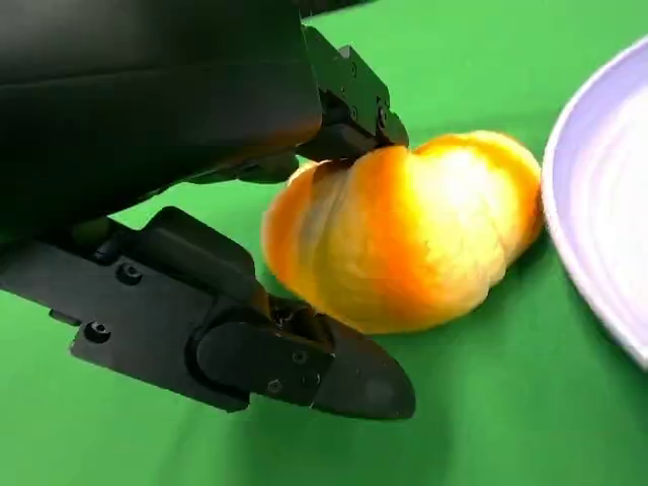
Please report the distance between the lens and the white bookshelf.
The camera can't see the white bookshelf from here.
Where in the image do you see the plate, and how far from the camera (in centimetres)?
x=597, y=203, 13.0cm
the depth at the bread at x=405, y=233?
Depth: 10.9cm.
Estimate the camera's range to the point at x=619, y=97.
It's about 13.8cm away.
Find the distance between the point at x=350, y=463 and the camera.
Looks like 11.8cm.
